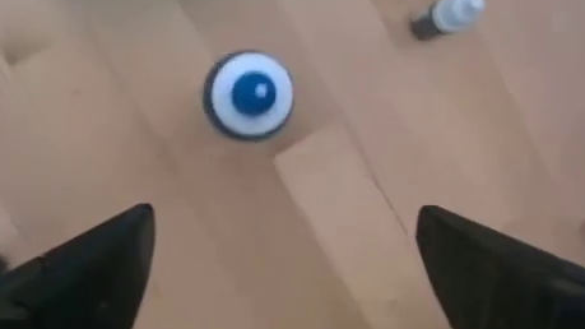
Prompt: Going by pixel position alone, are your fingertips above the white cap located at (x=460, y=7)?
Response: No.

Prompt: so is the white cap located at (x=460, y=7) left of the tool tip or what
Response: No

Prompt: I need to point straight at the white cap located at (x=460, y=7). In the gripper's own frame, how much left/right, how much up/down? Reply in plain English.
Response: Aligning the claw with the white cap located at (x=460, y=7) in the tool frame takes 9.3 cm to the right and 5.4 cm up.

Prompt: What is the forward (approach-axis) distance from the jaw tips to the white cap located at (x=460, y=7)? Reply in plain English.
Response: Along where the gripper points, the separation between its tips and the white cap located at (x=460, y=7) is 12.2 cm.

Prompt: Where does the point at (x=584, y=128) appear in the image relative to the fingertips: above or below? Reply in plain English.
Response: The point at (x=584, y=128) appears above the fingertips in the image.

